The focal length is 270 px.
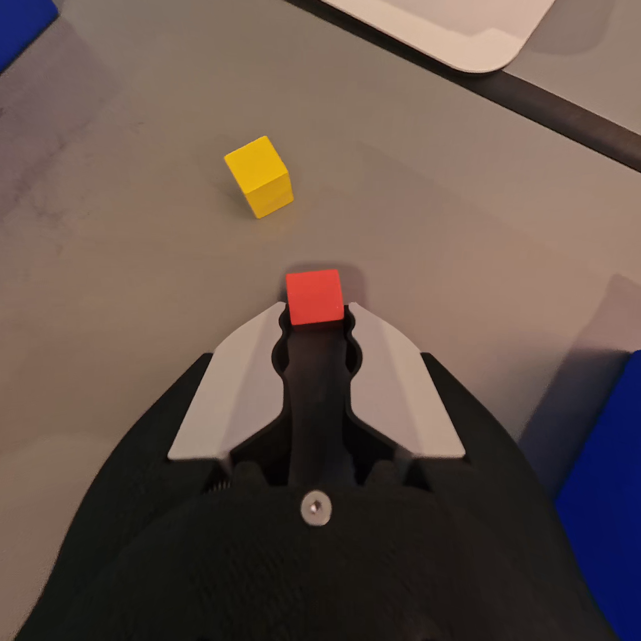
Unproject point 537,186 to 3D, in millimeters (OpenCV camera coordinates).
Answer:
(127, -79, 158)

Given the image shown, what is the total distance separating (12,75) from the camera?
18.3 cm

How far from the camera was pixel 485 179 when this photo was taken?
0.160 m

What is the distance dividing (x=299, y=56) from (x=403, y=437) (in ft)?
0.769

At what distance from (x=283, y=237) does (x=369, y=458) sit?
0.126m

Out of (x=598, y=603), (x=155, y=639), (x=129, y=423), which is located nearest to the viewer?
(x=155, y=639)

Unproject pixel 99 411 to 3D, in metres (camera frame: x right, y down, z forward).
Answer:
(-0.119, 0.049, 0.145)

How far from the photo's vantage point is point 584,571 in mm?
99

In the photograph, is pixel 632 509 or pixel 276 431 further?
pixel 632 509

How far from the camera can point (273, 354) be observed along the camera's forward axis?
95mm

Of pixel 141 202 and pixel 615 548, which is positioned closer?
pixel 615 548

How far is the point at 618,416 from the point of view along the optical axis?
0.406 ft

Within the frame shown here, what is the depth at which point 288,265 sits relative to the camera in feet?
0.510

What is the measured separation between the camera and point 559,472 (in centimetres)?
13.3

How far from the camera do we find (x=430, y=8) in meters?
0.176

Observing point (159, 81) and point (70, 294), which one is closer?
point (70, 294)

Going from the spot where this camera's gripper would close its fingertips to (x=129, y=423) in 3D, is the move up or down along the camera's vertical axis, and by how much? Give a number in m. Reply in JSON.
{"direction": "down", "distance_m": 0.061}

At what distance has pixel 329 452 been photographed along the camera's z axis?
0.451ft

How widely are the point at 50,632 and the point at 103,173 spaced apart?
212 millimetres

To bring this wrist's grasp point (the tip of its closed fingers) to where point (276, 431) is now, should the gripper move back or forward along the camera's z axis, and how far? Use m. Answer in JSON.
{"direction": "back", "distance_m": 0.075}

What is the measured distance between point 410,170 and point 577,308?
0.120 m

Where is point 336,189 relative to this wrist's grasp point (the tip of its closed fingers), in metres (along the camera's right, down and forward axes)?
(0.011, -0.072, 0.017)

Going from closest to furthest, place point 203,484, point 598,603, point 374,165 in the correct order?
point 203,484 → point 598,603 → point 374,165

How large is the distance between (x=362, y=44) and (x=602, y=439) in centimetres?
26.5

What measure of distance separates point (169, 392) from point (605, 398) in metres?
0.200

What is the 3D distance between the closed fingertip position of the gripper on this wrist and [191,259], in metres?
0.081

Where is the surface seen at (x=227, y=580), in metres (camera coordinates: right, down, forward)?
(-0.014, 0.040, 0.042)
